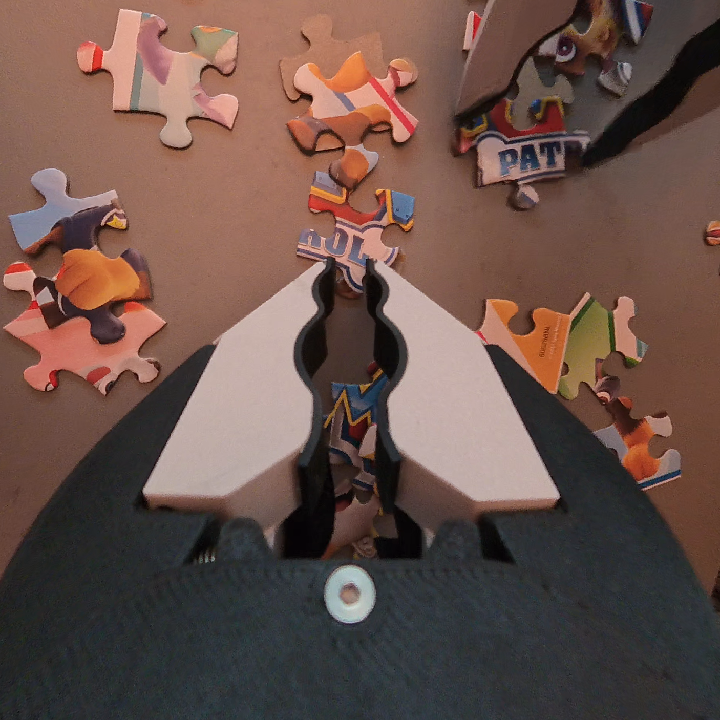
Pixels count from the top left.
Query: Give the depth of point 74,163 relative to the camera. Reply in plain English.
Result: Looks like 0.129 metres.
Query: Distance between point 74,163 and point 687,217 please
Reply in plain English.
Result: Roughly 0.244 metres.
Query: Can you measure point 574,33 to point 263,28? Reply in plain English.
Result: Straight line: 0.122 metres.
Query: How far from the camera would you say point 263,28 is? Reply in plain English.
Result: I'd say 0.131 metres.
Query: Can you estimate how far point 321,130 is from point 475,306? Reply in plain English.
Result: Close to 0.090 metres.
